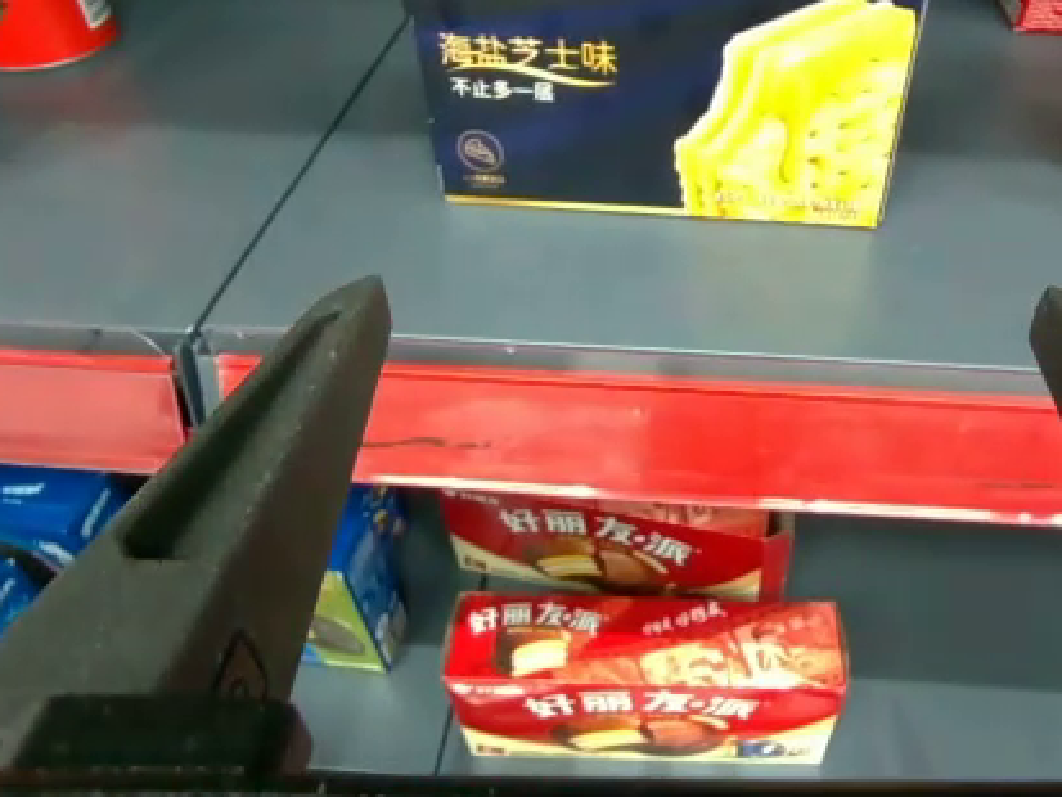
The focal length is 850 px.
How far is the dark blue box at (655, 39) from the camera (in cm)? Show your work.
Physical size: about 15.9 cm
Edge pixels: (415, 25), (913, 55)
Size in pixels = sqrt((913 - 415)^2 + (55 - 25)^2) = 499 px
Distance from the camera = focal length * physical size / size in pixels = 850 * 15.9 / 499 = 27.1 cm
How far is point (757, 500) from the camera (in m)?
0.267
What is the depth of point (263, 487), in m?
0.084
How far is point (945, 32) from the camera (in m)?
0.434
